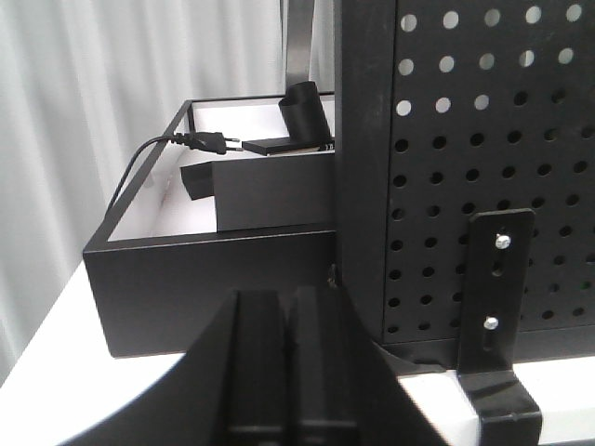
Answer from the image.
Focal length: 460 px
<question>Please compute the straight-line distance between pixel 355,321 and the black box @ 186,270.</question>
<answer>The segment joining pixel 355,321 and the black box @ 186,270 has a length of 16.3 cm.</answer>
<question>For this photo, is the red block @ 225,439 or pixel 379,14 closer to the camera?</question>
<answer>The camera can't see the red block from here.</answer>
